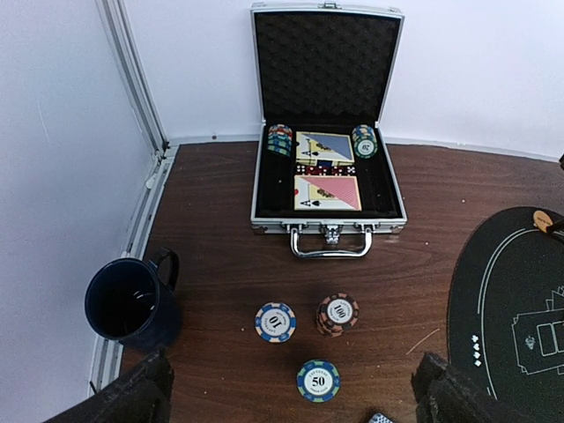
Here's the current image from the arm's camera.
How far ahead, along the approach direction, is the dark blue mug seen at (132, 304) from the gripper fingers? A rough figure will do. 18 centimetres
how far forward along the gripper's axis is the open aluminium case seen at (328, 226) relative to the finger tips
A rough figure will do. 27 centimetres
Which way should I jog the tool to line it up with the dark blue mug seen at (132, 304), left or right? left
How far apart sideways are the gripper tips and the open aluminium case seen at (328, 226), and in what direction? A rough figure will do. right: 4 centimetres
